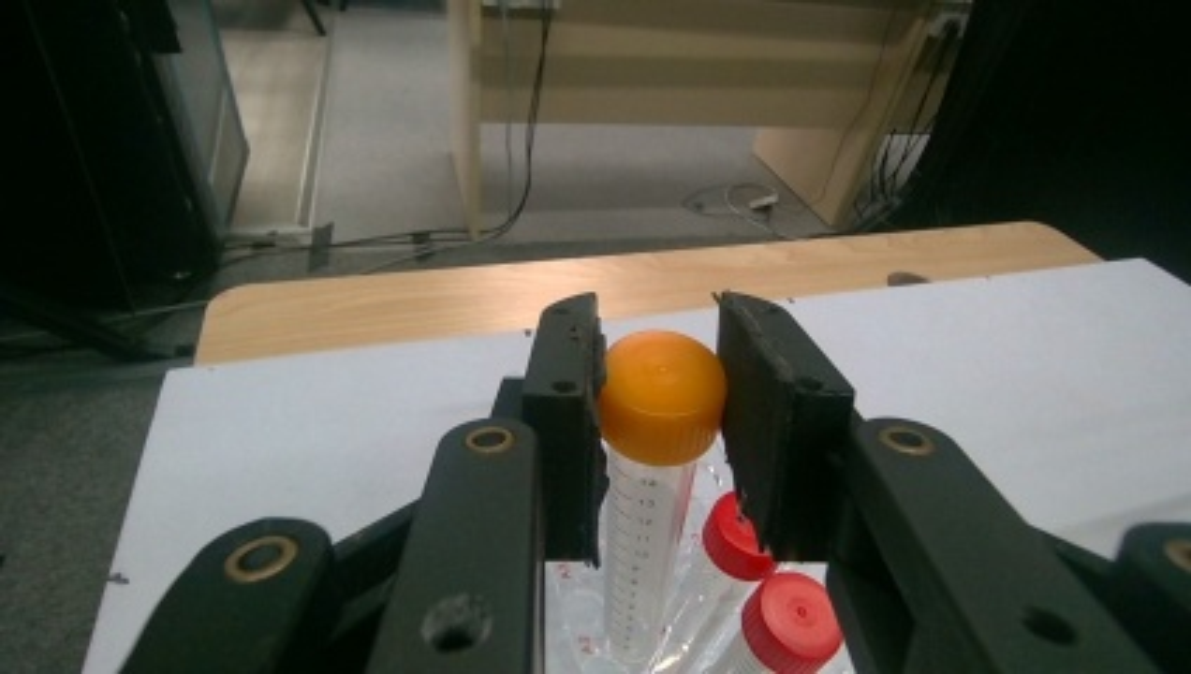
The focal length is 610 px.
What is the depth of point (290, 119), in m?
2.11
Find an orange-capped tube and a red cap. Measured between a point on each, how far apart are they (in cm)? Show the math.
Orange-capped tube: at (664, 391), depth ≈ 9.9 cm
Red cap: at (728, 537), depth ≈ 15.0 cm
Gap in the image plane ≈ 4.6 cm
Depth gap = 15.0 − 9.9 = 5.1 cm
Distance = √(gap in the image plane² + depth gap²) = √(4.6² + 5.1²) = 6.9 cm
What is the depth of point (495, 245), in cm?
162.1
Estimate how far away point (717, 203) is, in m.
1.97
